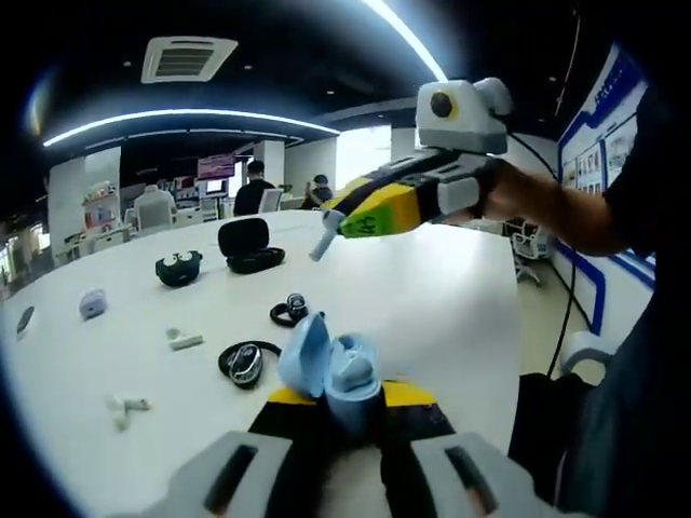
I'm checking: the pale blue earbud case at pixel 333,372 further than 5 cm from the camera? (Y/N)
Y
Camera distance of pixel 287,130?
478.6 cm
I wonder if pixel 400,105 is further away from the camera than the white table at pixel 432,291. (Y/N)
Y
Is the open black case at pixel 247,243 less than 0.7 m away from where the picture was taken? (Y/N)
Y
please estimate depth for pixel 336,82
265.0 cm
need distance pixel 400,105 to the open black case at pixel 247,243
441.1 cm
